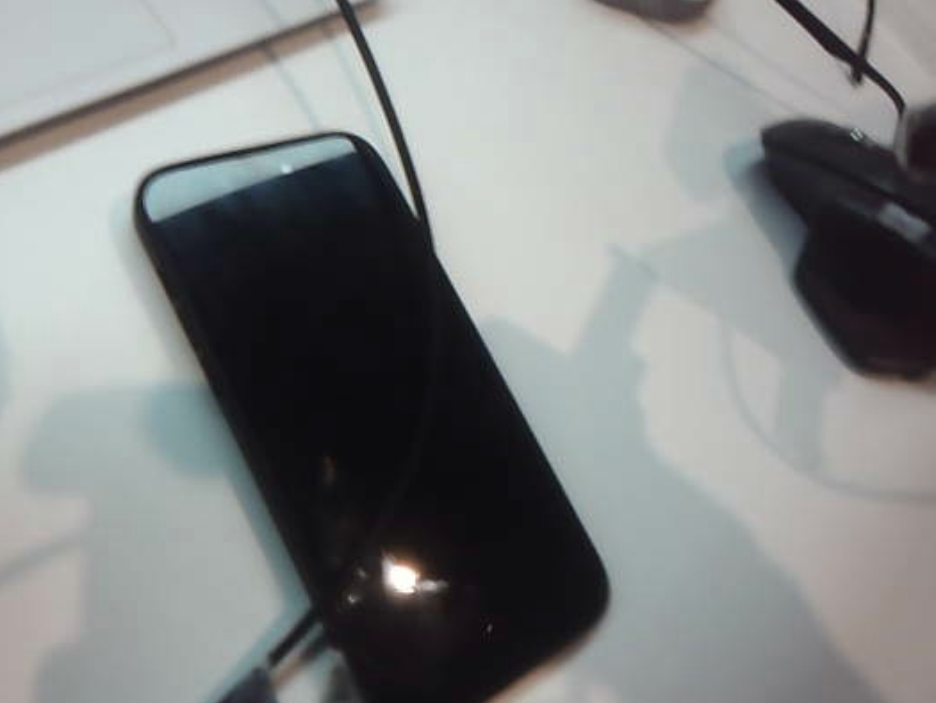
Q: Suppose a detector swapped the horizontal pixel positions of the phone and the dark mouse, with x growing rightward. Would the x-value it gives the dark mouse be too large or too small?
A: Too small.
Q: If this photo were flipped upside down, would the dark mouse appear above the phone?
A: No.
Q: Because of the dark mouse, which side of the frame is the safe lane, left or right?
A: Left.
Q: Reading the photo row by row from the top, which of the dark mouse or the phone would you reach first?
A: The dark mouse.
